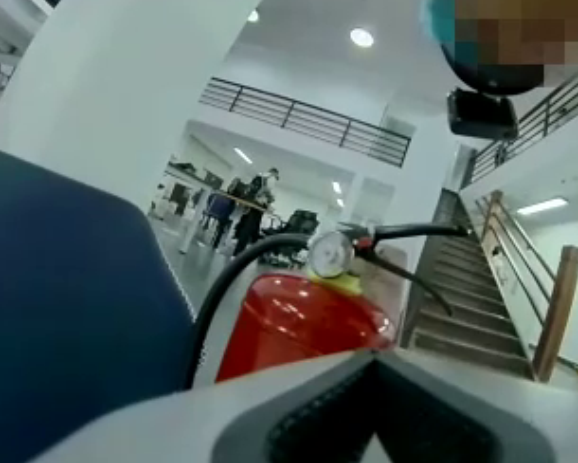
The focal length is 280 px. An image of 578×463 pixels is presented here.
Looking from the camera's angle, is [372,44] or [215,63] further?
[372,44]

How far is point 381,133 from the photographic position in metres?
5.73

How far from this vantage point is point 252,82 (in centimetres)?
628.2

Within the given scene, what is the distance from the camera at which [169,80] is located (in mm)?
464

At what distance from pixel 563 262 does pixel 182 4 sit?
285.6 cm

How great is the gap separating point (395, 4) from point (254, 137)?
12.959ft

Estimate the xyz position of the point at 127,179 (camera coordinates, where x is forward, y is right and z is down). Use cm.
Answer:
(47.5, -27.3, -8.2)

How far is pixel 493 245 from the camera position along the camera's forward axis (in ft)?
10.85

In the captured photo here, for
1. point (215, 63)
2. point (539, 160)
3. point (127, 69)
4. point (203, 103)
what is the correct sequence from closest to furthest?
point (127, 69)
point (215, 63)
point (539, 160)
point (203, 103)

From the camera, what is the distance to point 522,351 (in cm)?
189.2

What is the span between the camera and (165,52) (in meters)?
0.43

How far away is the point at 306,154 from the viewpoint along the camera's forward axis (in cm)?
596.2

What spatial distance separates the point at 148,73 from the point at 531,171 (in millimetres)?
3912

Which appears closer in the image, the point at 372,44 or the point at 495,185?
the point at 495,185

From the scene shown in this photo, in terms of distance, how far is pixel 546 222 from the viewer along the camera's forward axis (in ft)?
11.10

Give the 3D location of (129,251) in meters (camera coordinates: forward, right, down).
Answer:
(0.397, -0.221, 0.029)

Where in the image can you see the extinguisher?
(300,319)

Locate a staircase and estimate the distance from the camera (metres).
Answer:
(467,295), 2.507 metres

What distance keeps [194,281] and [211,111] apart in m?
5.41
